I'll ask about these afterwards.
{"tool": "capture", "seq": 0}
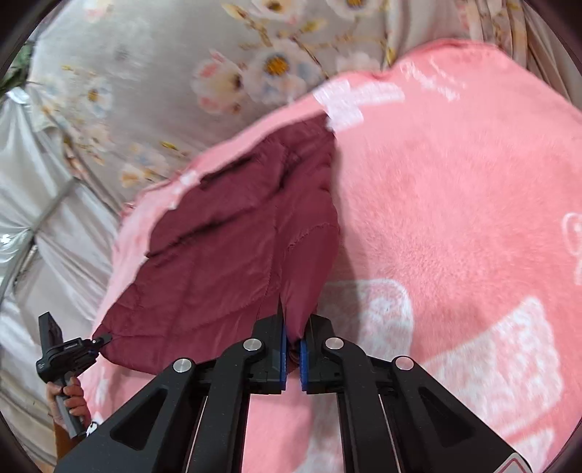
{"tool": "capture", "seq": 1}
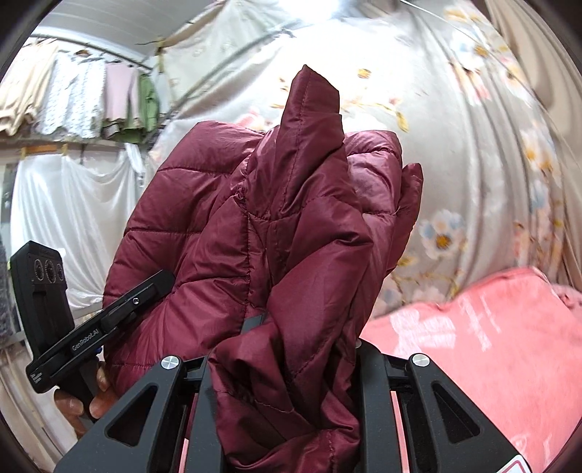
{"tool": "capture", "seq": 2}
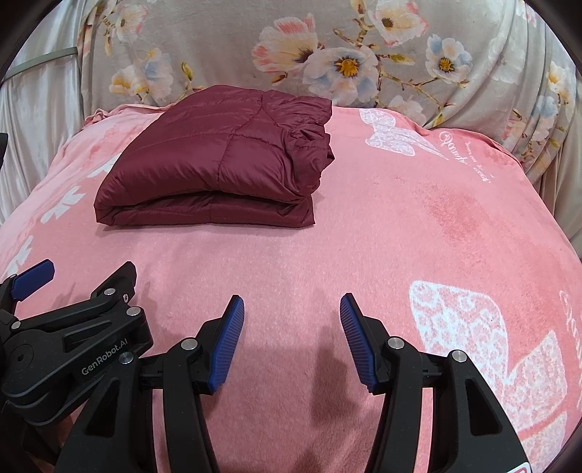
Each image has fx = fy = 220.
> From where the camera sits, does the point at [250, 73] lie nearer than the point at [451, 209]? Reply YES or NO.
NO
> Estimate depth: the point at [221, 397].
about 4.0 in
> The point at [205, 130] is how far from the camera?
about 7.7 in
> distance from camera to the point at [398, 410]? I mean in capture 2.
about 1.8 in
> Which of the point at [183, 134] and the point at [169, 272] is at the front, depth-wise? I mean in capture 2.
the point at [169, 272]
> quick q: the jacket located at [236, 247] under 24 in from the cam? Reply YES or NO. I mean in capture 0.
YES
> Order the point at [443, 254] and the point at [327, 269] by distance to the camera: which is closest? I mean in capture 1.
the point at [327, 269]
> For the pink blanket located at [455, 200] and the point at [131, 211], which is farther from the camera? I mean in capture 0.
the point at [131, 211]
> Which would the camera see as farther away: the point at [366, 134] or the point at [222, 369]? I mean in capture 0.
the point at [366, 134]
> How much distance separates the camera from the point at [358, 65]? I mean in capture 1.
about 20.5 in
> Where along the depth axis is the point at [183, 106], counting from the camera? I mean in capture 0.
about 21.1 in
